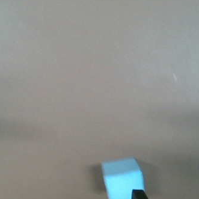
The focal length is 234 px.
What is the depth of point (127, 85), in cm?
39.5
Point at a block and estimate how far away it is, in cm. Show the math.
Position in the image: (123, 181)
Opposite edges: (105, 186), (143, 178)
Size in pixels = √((143 - 105)² + (186 - 178)²) = 39 px
Actual size ≈ 6.3 cm
Depth = focal length × actual size / size in pixels = 234 × 6.3 / 39 = 37.8 cm
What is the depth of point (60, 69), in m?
0.40
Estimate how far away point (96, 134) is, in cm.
41.4
